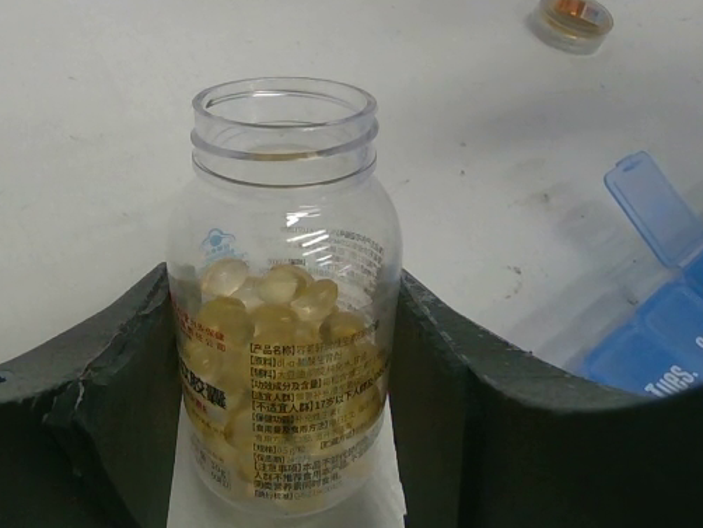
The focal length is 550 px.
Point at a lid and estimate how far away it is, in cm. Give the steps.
Location: (656, 209)
Endpoints: (620, 163), (692, 257)
Size in pixels = sqrt((692 - 620)^2 + (257 - 163)^2) = 118 px
Actual size: about 4.1 cm
Distance from the camera = focal length * actual size / size in pixels = 550 * 4.1 / 118 = 19.1 cm
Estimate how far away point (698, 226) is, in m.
0.196
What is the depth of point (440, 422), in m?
0.083
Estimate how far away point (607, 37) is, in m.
0.305
